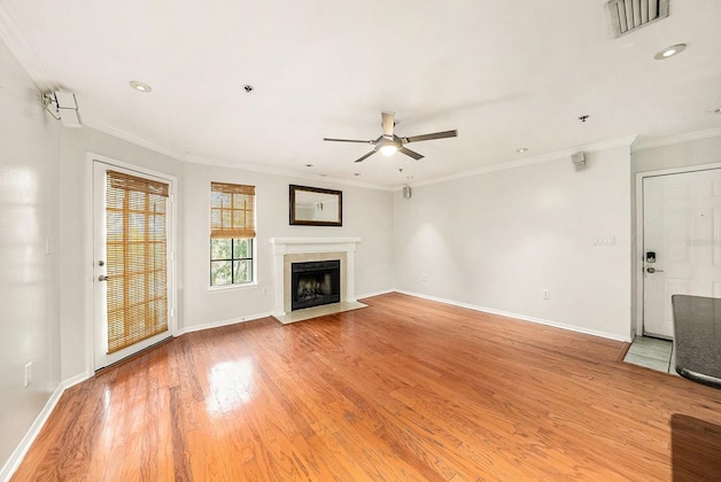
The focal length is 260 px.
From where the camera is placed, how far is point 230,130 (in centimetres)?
289

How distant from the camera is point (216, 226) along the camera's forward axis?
3.97m

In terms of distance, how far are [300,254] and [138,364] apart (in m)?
2.58

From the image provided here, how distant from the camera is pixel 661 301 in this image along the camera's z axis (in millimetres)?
3350

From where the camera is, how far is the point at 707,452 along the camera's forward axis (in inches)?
65.3

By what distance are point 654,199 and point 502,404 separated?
343cm

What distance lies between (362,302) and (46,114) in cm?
473

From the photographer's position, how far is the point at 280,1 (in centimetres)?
133

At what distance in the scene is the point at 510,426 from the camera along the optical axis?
190cm

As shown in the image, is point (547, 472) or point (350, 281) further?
point (350, 281)

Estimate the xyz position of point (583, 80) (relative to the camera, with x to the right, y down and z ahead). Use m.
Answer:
(1.72, -1.23, 2.04)

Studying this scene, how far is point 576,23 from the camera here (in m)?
1.50

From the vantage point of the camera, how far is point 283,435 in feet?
5.91

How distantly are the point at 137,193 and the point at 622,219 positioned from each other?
582cm

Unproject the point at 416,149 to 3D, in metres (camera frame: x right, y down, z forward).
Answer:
(0.77, -1.27, 3.67)

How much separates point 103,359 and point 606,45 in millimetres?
4930

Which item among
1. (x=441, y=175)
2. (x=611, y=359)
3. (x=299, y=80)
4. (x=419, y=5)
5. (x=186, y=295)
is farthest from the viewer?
(x=441, y=175)

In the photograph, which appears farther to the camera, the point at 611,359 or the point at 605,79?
the point at 611,359

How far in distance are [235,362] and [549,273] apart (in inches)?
172

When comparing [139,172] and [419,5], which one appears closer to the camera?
[419,5]

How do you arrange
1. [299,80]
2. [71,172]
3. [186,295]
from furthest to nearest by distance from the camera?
[186,295] > [71,172] > [299,80]

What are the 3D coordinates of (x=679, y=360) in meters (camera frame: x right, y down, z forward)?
(1.22, 0.46, 1.01)

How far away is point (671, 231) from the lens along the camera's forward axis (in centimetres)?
326
